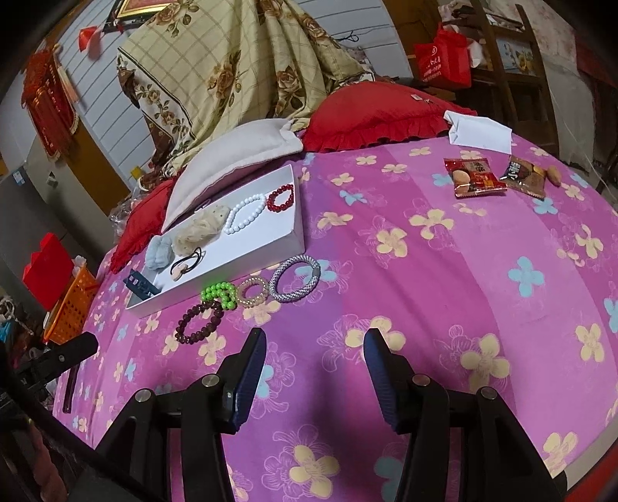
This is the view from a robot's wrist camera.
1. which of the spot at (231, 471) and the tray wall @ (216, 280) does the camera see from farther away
The tray wall @ (216, 280).
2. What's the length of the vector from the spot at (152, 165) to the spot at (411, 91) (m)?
1.27 metres.
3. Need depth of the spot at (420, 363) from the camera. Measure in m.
0.14 metres.
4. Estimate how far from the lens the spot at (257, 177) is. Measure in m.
0.51 metres.
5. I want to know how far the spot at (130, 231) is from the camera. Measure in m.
0.59 metres.
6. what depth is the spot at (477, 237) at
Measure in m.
0.18 metres.
